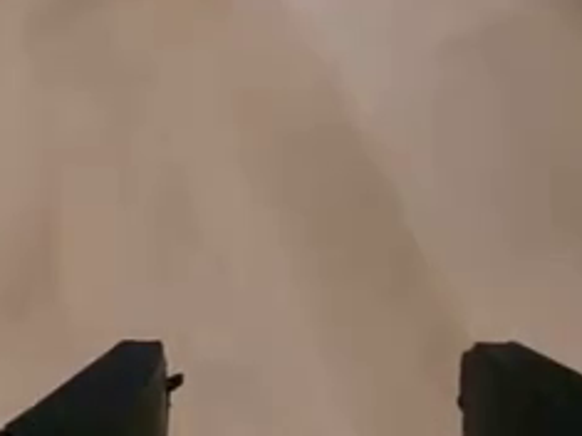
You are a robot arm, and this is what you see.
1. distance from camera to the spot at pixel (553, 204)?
approximately 305 mm
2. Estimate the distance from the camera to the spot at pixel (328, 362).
approximately 289 mm
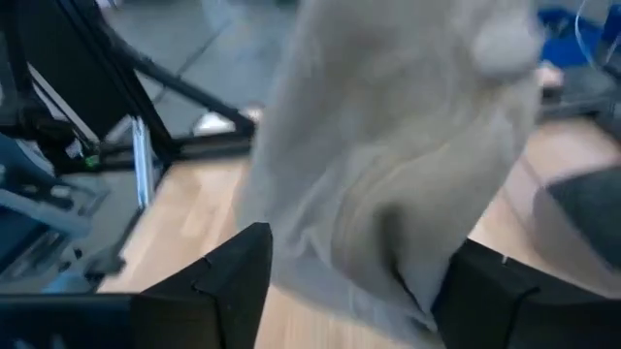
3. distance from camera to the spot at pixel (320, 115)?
approximately 118 mm
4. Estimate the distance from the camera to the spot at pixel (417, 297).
approximately 86 mm
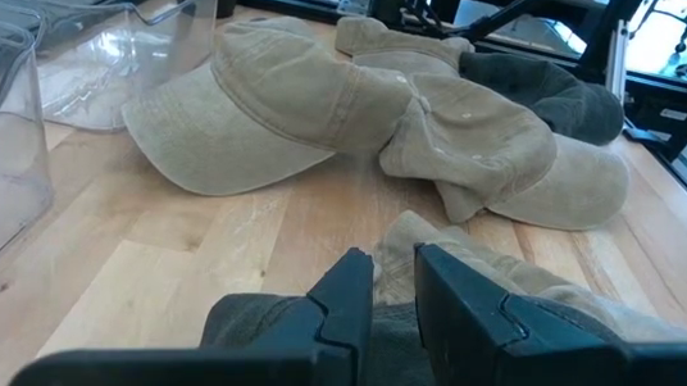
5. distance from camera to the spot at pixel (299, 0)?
approximately 719 mm
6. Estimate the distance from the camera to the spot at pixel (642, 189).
approximately 442 mm
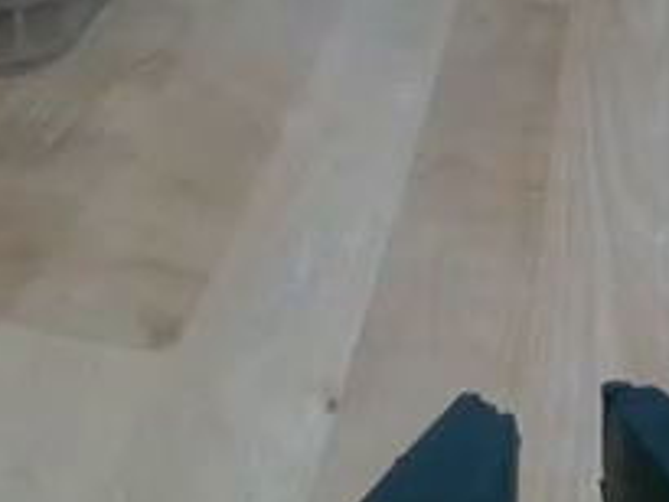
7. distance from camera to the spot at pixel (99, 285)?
approximately 309 mm
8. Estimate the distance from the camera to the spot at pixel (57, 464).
approximately 262 mm
